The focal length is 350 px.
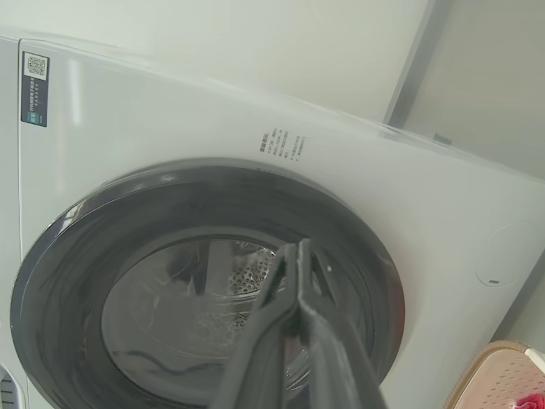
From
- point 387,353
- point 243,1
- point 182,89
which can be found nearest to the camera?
point 182,89

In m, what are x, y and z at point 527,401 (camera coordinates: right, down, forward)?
(0.354, 0.274, 0.435)

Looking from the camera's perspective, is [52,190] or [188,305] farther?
[188,305]

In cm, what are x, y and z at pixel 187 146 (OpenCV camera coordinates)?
(-8.9, -6.0, 37.0)

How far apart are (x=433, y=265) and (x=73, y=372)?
0.49 meters

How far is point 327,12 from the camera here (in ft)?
2.93

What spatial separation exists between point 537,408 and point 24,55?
2.340 ft

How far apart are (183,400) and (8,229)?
0.33 meters

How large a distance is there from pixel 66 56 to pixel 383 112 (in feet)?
2.84

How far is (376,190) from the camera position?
1.374 ft

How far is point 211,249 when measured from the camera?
46.7cm

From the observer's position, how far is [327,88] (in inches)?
38.03

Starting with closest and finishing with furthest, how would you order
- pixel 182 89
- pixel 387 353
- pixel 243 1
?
pixel 182 89, pixel 387 353, pixel 243 1

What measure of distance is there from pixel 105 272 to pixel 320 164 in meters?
0.28

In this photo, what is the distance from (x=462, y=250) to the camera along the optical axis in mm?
486

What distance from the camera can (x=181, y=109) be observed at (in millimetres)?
357

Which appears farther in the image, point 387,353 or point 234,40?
point 234,40

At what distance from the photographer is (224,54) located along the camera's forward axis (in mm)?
903

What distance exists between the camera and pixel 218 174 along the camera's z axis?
1.135ft

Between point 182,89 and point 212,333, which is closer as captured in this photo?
point 182,89

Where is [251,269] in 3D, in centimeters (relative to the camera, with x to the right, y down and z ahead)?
(-3.0, 9.3, 49.1)

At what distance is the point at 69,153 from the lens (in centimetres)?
35.8

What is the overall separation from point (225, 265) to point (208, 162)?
0.18 metres
